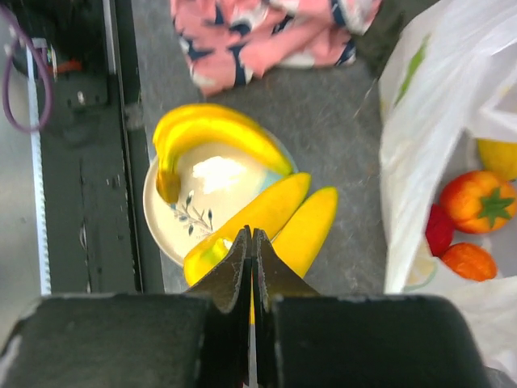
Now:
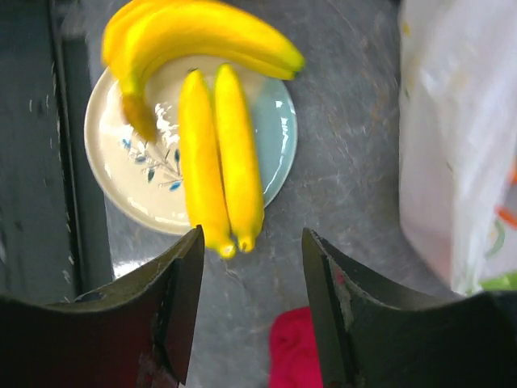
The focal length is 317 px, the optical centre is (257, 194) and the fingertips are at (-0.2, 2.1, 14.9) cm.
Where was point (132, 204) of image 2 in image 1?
[176, 252]
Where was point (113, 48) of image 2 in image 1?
[159, 139]
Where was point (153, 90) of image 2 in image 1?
[185, 164]
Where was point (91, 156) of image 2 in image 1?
[148, 217]
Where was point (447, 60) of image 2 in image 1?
[395, 147]
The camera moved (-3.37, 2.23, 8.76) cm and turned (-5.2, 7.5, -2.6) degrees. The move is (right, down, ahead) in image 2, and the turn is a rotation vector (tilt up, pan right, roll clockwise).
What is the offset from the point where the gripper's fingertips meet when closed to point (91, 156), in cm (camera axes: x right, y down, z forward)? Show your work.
In image 1: (148, 217)
Lens distortion: small
Without the rotation = (148, 217) rotated by (5.2, -7.5, 2.6) degrees = (99, 182)
Parallax in y = 182 - 156 = 26 px
Pixels from centre = 182 - 194 = -12 px
Depth = (focal length × move down - pixels from centre × move ahead) / parallax = (317 × 2.23 - (-12) × 8.76) / 26 = (706.91 - (-105.12)) / 26 = 812.03 / 26 = 31.2 cm
Right of the camera = (x - centre x) × depth / focal length = (91 - 257) × 31.2 / 317 = -16.3 cm
Down from the camera = (y - centre y) × depth / focal length = (156 - 194) × 31.2 / 317 = -3.7 cm
From the fingertips = (right, down, depth) - fingertips = (-16.3, -3.7, 31.2) - (-0.2, 2.1, 14.9) = (-16.1, -5.8, 16.3) cm
Would the fingertips close on that exact spot? no
